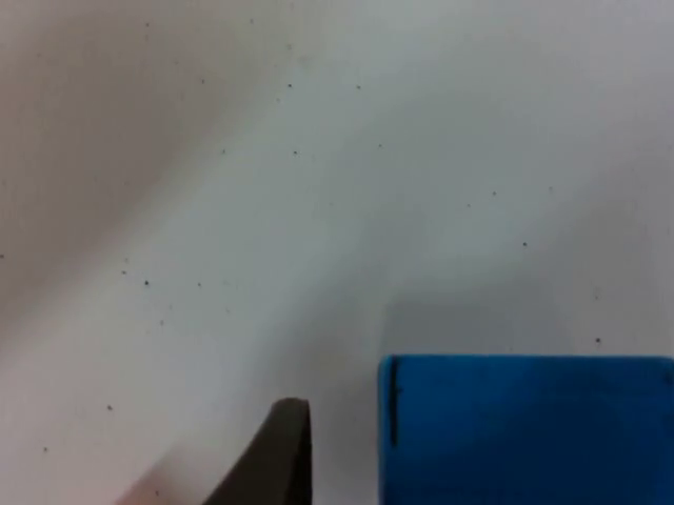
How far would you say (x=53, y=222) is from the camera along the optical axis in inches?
6.49

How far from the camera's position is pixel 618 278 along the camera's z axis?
0.160 m

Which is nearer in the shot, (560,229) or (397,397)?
(397,397)

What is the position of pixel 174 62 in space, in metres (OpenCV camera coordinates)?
(-0.043, -0.056, 0.173)

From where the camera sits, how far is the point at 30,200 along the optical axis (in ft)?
0.545

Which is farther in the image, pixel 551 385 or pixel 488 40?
pixel 488 40

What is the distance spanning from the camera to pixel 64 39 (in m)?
0.174

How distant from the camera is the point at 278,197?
0.165 metres

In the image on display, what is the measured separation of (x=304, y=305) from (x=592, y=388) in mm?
74

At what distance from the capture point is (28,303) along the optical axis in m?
0.161

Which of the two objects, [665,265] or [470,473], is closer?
[470,473]

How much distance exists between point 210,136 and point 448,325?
0.079 metres

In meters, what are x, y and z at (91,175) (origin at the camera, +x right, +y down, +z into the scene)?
(-0.063, -0.025, 0.167)

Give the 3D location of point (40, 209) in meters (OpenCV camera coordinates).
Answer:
(-0.075, -0.016, 0.166)

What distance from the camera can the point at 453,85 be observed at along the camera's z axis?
170 millimetres

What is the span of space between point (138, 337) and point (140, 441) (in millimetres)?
25

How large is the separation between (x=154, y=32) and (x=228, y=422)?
10.5 centimetres

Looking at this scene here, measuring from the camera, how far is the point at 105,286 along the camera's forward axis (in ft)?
0.530

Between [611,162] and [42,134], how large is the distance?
147 millimetres

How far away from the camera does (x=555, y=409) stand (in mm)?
106

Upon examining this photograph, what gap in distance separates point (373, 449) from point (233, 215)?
6.8 cm
